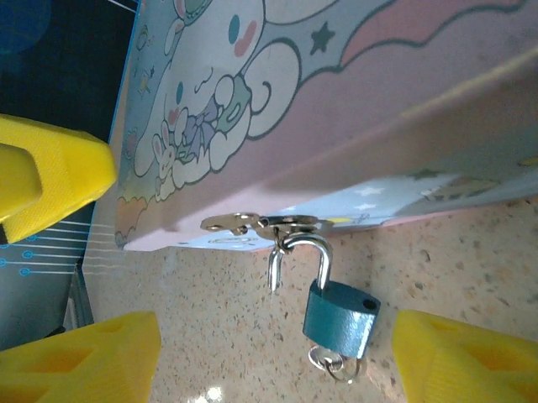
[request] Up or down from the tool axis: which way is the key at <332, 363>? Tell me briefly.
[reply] Move down.
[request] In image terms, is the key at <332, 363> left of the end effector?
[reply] No
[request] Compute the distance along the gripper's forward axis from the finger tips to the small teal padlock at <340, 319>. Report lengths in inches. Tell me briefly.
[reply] I'd say 0.5 inches.
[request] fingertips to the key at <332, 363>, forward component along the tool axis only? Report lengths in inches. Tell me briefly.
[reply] The key at <332, 363>: 0.9 inches.
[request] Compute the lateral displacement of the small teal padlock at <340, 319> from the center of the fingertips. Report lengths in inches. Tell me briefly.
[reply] Looks like 0.9 inches to the right.
